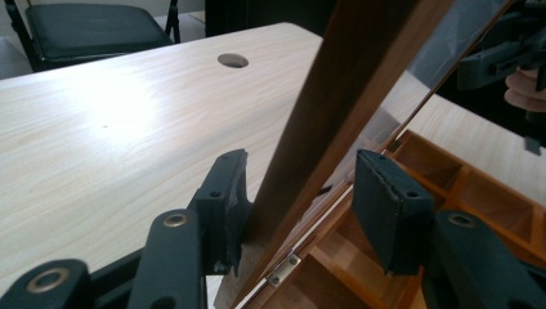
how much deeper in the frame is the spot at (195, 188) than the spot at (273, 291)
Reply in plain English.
Something like 9.9 centimetres.
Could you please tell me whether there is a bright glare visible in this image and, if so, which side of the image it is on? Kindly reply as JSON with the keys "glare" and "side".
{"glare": true, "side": "left"}
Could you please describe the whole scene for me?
A reddish-brown wooden box with divided compartments sits on a pale wood-grain table, with its hinged, clear-paneled lid raised. Black gripper fingers are positioned on either side of the lid's wooden frame. A dark chair is visible at the top left, and part of another black device can be seen at the right edge.
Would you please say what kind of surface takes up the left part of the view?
A light wood-grain tabletop.
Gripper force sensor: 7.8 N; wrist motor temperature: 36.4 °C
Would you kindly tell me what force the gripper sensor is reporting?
7.8 N.
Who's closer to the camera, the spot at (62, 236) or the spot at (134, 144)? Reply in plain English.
That would be the spot at (62, 236).
